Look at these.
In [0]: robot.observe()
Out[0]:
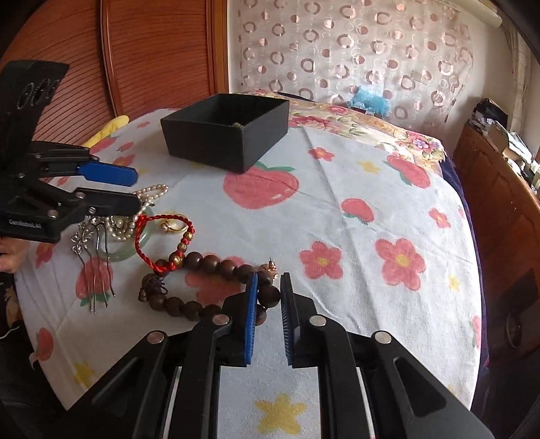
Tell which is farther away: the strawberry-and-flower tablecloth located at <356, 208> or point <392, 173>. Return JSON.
{"value": "point <392, 173>"}

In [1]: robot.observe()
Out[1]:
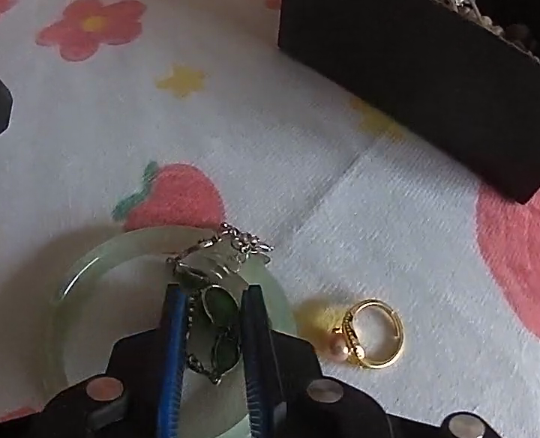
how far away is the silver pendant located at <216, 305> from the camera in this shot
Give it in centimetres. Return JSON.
{"value_cm": 12.5}

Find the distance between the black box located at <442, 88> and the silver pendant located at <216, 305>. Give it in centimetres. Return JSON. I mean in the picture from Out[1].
{"value_cm": 10.9}

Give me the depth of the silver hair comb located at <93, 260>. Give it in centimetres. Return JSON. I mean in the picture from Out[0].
{"value_cm": 14.8}

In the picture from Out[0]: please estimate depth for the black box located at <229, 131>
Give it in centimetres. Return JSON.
{"value_cm": 19.8}

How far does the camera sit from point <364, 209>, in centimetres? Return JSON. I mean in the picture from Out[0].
{"value_cm": 20.0}

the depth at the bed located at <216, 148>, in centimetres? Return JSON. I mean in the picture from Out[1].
{"value_cm": 16.5}

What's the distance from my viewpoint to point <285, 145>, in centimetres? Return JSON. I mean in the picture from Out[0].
{"value_cm": 28.5}

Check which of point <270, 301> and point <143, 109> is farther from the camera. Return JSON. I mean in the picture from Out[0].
{"value": "point <143, 109>"}

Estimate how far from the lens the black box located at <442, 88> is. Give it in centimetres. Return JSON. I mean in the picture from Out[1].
{"value_cm": 15.5}

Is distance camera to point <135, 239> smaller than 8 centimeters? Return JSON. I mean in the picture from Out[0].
{"value": false}

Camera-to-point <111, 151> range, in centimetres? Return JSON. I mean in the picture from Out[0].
{"value_cm": 29.9}

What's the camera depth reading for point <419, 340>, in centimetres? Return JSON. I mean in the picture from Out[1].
{"value_cm": 13.3}

